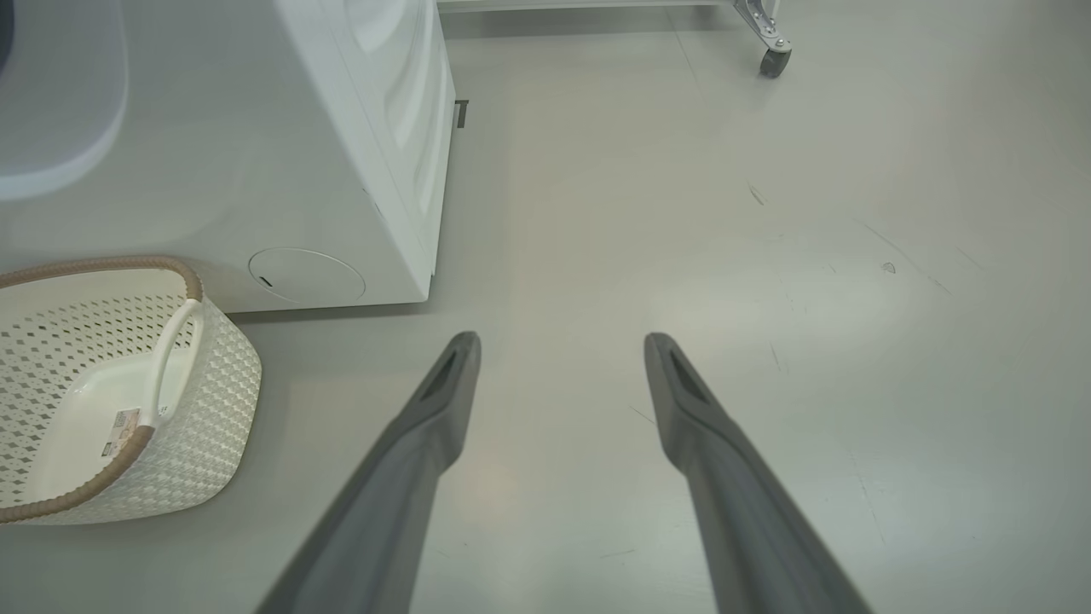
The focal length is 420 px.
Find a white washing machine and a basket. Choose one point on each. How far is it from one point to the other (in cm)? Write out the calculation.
White washing machine: pixel (225, 126), depth ~ 29.5 cm
Basket: pixel (130, 367), depth ~ 49.7 cm
Difference in the image plane ~ 33.9 cm
Depth difference = 49.7 - 29.5 = 20.2 cm
Total distance = sqrt(difference in the image plane**2 + depth difference**2) = sqrt(33.9**2 + 20.2**2) = 39.5 cm
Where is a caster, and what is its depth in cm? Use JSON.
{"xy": [774, 60], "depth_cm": 77.2}
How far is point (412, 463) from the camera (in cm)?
7.0
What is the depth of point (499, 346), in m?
0.51
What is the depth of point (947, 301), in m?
0.52
